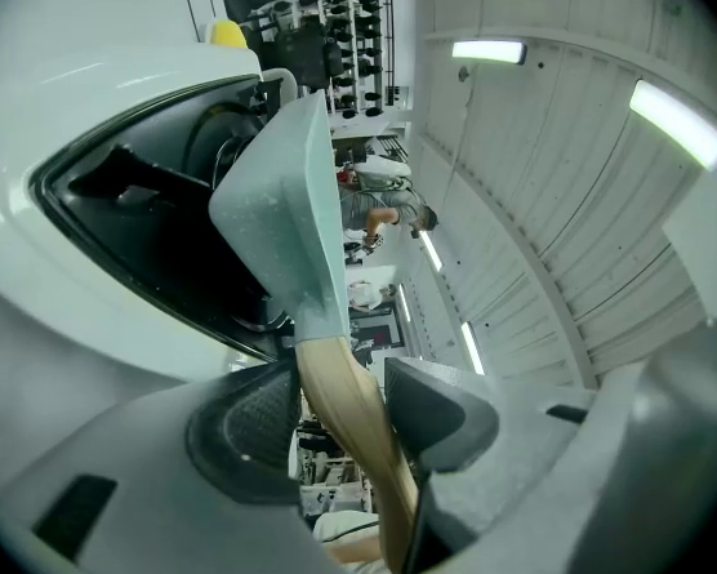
Order pixel (486,168) and pixel (472,225) by distance to the camera: which is closest?
pixel (486,168)

Is pixel (499,285) out past 17 ft from the camera? Write 1 for yes and 0 for no.
0

does pixel (334,96) exceed 3 ft in distance from the camera
Write 1 for yes and 0 for no.
1

Say the depth of pixel (511,366).
7.0 ft

How far is pixel (334,96) located from pixel (468,110)?
6.1 ft

I need the actual distance from pixel (472,225) to pixel (511,366), not the on-screen one.
6.5 ft

Say whether pixel (490,200) is located less than 3 ft from the camera that shot this. Write 1 for yes and 0 for no.
0

